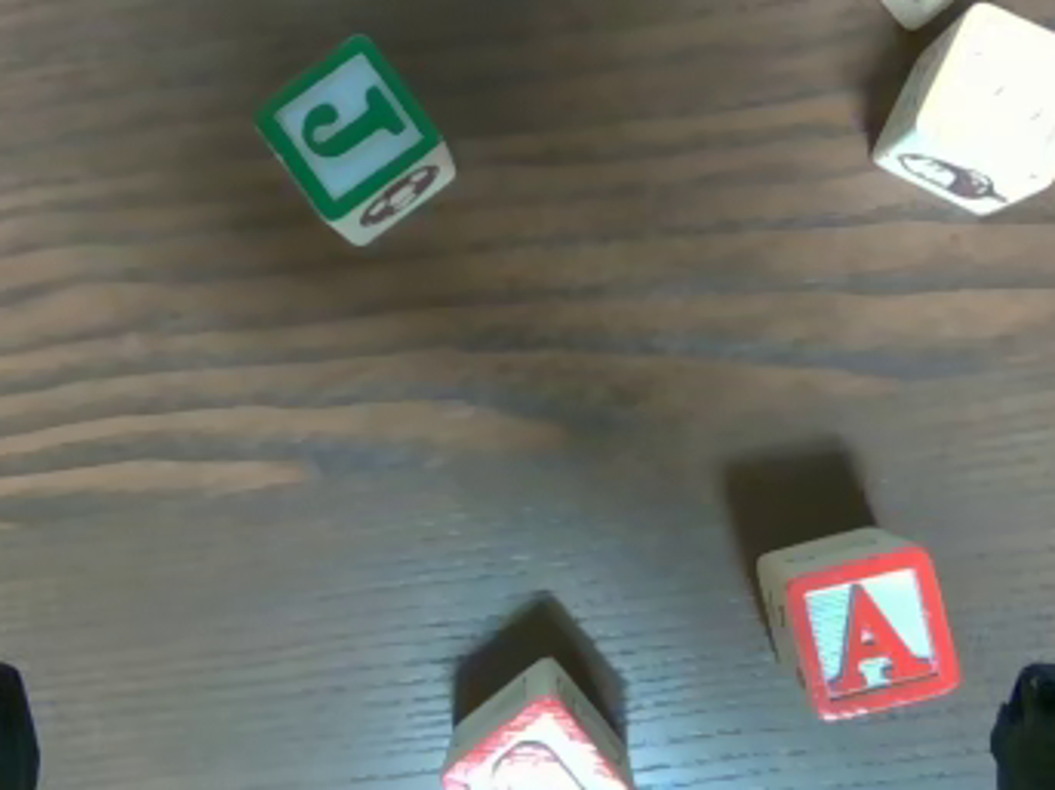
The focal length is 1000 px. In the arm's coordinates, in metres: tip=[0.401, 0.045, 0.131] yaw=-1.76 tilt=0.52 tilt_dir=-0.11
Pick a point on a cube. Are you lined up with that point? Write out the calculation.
Cube: pixel (862, 631)
Going straight down, the gripper lands at: (524, 555)
Gap right in the picture ≈ 0.069 m
Gap up in the picture ≈ -0.010 m
Picture right, in the arm's axes = (cos(yaw), sin(yaw)) = (cos(-1.76), sin(-1.76)) = (-0.188, -0.982)
Picture up, in the arm's axes = (-sin(yaw), cos(yaw)) = (0.982, -0.188)
Move = gap right × picture right + gap up × picture up = 0.069 × (-0.188, -0.982) + (-0.010) × (0.982, -0.188) = (-0.023, -0.066) m
New position = tip + move = (0.401, 0.045) + (-0.023, -0.066) = (0.378, -0.021) m
Length of the move = √((-0.023)² + (-0.066)²) = 0.070 m
Lined up (within 0.02 m)? 0.070 ≥ 0.02, so no
